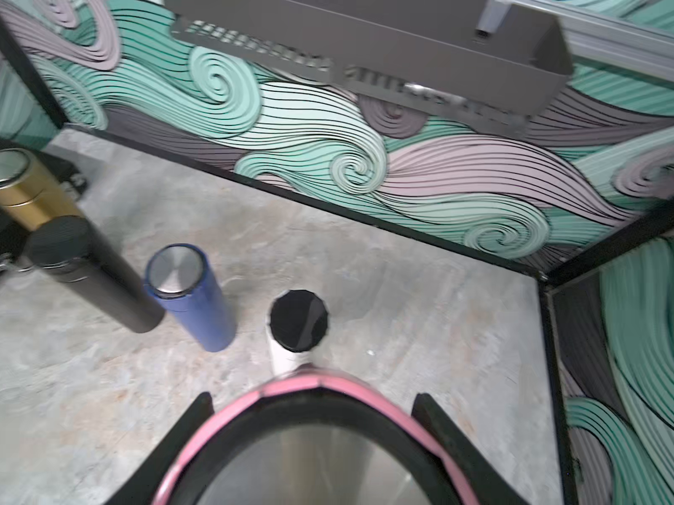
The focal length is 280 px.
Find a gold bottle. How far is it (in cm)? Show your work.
Pixel: (9, 174)
Edge pixels: (9, 214), (45, 167)
Apparent size = sqrt((45 - 9)^2 + (214 - 167)^2) = 59 px
Actual size ≈ 7.2 cm
Depth = focal length * actual size / apparent size = 280 * 7.2 / 59 = 34.2 cm
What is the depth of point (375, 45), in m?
0.258
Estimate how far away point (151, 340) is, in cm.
47.0
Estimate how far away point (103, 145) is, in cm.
65.8
